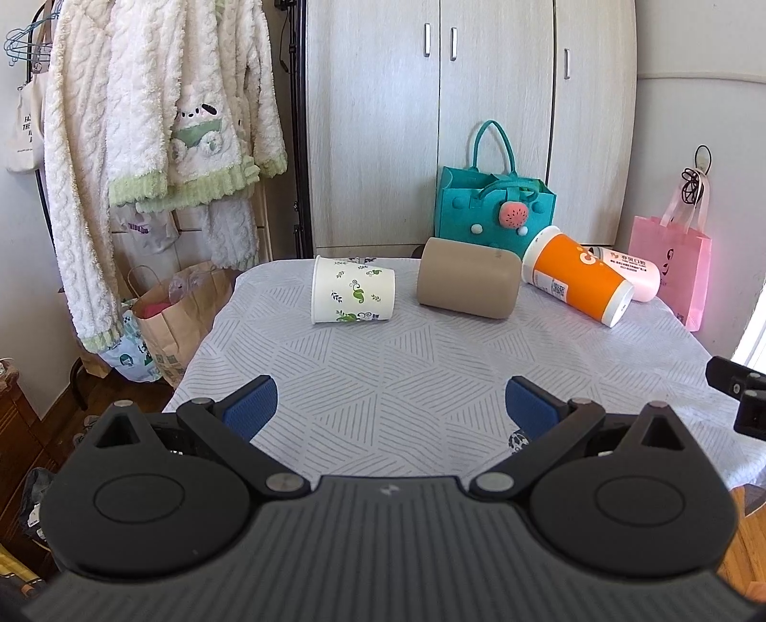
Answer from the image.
Does the width of the white printed paper cup located at column 347, row 290 fall short of 0.2m?
Yes.

Using the white printed paper cup located at column 347, row 290 as the baseline, is the pink paper bag located at column 669, row 240 closer to the camera or farther from it?
farther

With respect to the tan cup located at column 461, row 277, is the pink paper bag located at column 669, row 240 on the right or the left as seen in the photo?
right

The pink paper bag located at column 669, row 240 is the target. Does the orange cup located at column 554, row 264 need to go farther from the camera or closer to it to reach it? Answer with one word.
farther

To reach the orange cup located at column 554, row 264, which is stationary, would the teal felt bag located at column 472, row 197 move closer to the camera or farther from the camera?
closer

quick depth q: does the pink paper bag located at column 669, row 240 need to go farther from the cam or closer to the cam to get to the tan cup located at column 461, row 277?
closer

Is the tan cup located at column 461, row 277 narrower than a width of 0.06m?
No.

